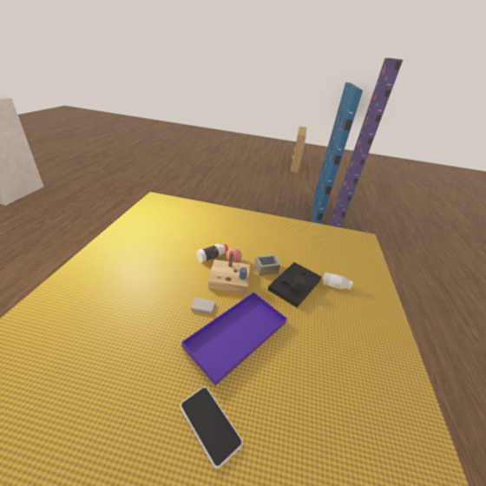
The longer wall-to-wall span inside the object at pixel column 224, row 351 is 27.2 centimeters.
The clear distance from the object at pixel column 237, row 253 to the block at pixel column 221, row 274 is 1.4 centimeters.
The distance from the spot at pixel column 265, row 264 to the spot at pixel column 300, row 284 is 17.5 centimeters.
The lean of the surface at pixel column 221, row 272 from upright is 89°.
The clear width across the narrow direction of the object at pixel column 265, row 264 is 4.4 centimeters.
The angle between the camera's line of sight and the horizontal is 36°.
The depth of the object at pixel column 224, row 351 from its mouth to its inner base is 2.0 centimeters.
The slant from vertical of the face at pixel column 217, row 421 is 90°.
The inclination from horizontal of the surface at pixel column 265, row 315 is 0°.
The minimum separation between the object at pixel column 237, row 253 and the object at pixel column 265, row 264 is 5.0 centimeters.
